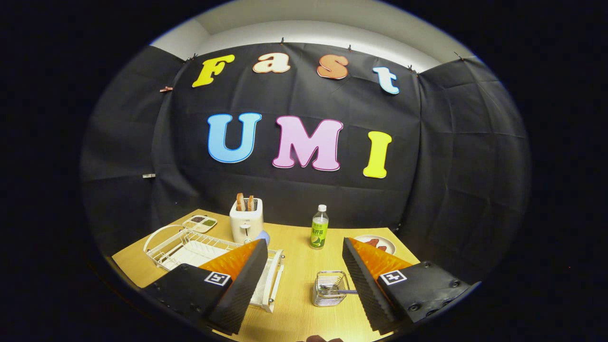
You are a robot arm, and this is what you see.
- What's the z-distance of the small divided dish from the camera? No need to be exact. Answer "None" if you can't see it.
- 60 centimetres
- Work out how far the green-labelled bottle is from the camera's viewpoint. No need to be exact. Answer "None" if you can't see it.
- 51 centimetres
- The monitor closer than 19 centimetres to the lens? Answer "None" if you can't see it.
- None
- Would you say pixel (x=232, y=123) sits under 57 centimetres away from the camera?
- No
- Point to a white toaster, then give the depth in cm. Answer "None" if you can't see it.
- (x=246, y=221), 48 centimetres
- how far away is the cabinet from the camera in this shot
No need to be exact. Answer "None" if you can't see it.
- None
